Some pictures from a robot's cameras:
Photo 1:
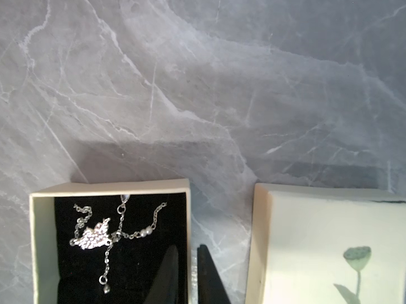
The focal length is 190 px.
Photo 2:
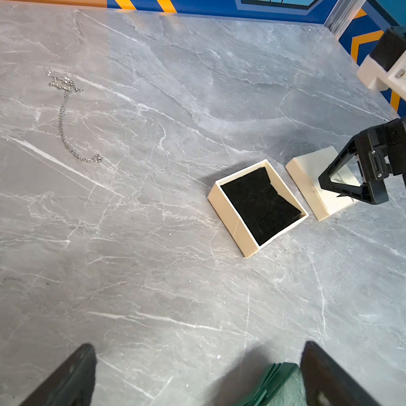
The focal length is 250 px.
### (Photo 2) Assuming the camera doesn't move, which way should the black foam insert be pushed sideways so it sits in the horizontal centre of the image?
left

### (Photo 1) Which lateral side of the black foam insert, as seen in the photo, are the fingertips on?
right

